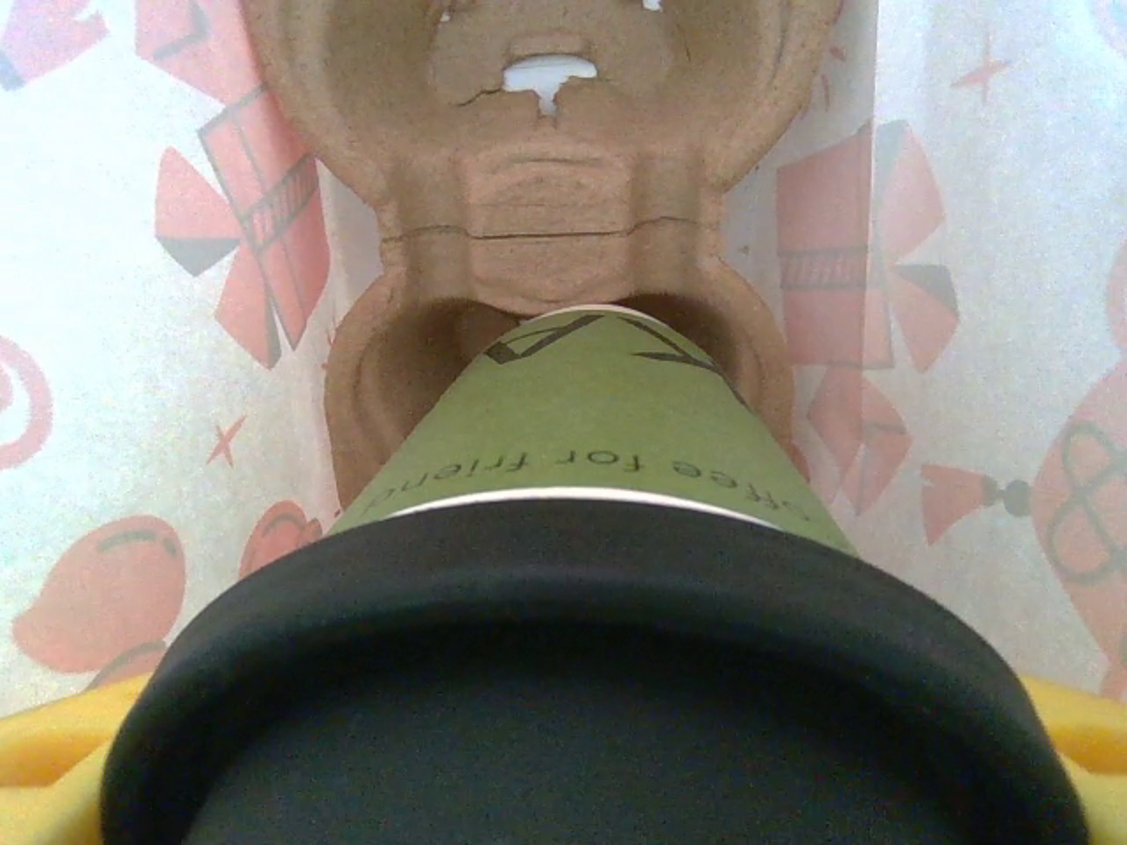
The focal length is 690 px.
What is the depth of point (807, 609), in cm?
5.1
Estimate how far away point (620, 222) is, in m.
0.13
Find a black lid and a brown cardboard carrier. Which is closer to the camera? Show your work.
Black lid: at (499, 673), depth ≈ 5.1 cm
Brown cardboard carrier: at (518, 212), depth ≈ 13.4 cm
Depths: 5.1 < 13.4
Closer: black lid
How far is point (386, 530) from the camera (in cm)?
5.9
